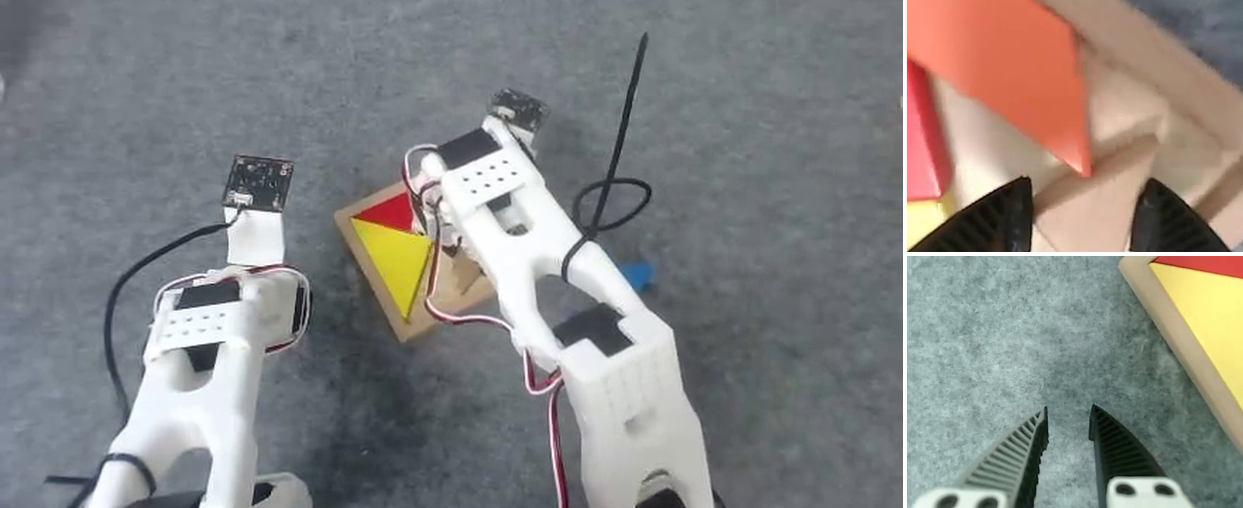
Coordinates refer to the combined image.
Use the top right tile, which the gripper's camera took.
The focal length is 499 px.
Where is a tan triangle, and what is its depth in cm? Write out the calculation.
Pixel: (1096, 220)
Opposite edges: (1039, 191), (1130, 222)
Span in pixels = √((1130 - 1039)² + (222 - 191)²) = 96 px
True span ≈ 2.4 cm
Distance = focal length × true span / span in pixels = 499 × 2.4 / 96 = 12.5 cm
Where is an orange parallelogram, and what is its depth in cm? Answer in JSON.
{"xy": [985, 37], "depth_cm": 10.5}
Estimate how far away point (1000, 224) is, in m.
0.11
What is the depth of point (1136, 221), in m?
0.12
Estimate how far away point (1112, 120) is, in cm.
11.7
